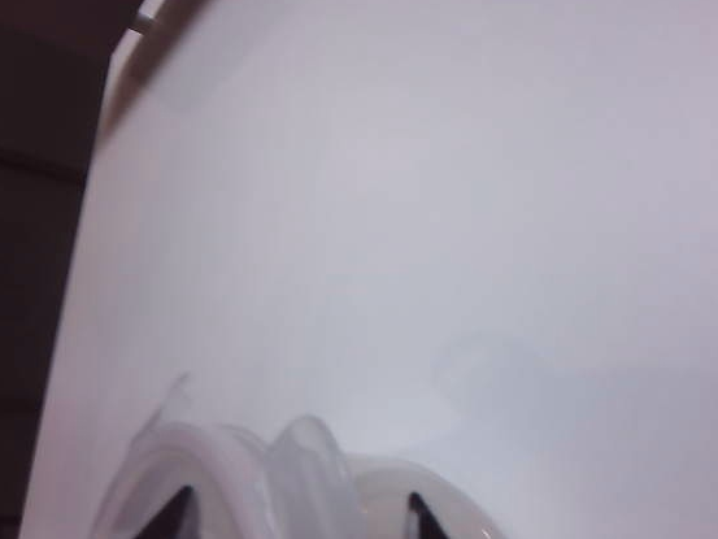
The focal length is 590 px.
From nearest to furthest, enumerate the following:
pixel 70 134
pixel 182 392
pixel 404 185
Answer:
1. pixel 404 185
2. pixel 182 392
3. pixel 70 134

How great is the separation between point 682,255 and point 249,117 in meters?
0.308

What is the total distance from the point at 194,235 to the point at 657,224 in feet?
1.130

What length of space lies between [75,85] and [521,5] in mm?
3121

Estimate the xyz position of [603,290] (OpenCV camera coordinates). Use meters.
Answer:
(0.067, 0.006, 0.164)

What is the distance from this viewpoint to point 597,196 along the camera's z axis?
6.73 inches

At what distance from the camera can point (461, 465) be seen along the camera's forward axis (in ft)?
0.624

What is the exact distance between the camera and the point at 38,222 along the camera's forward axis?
8.877ft

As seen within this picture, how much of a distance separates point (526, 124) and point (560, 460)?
0.350 ft

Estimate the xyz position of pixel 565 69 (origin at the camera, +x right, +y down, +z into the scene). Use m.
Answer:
(0.066, -0.064, 0.190)

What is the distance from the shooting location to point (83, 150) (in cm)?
286.8

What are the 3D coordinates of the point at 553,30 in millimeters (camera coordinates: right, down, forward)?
(65, -80, 197)

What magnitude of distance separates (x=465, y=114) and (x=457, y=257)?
5.6 cm

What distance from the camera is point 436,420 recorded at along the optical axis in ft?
0.667

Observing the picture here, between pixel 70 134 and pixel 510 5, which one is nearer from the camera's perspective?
pixel 510 5

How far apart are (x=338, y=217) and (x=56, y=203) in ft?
9.421

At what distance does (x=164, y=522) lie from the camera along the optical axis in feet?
0.290

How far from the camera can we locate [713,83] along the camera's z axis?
5.95 inches

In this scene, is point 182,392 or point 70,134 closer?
point 182,392

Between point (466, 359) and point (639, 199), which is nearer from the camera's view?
point (639, 199)

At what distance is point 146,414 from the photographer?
43.5cm

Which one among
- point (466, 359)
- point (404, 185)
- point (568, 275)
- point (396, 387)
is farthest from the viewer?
point (404, 185)

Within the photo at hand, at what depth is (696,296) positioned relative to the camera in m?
0.144
